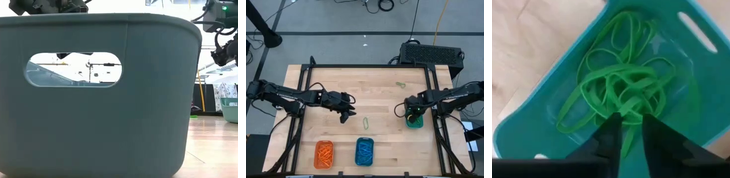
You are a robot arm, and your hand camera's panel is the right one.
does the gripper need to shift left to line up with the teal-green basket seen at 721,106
Nope

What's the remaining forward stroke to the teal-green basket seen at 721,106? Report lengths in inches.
Roughly 0.5 in

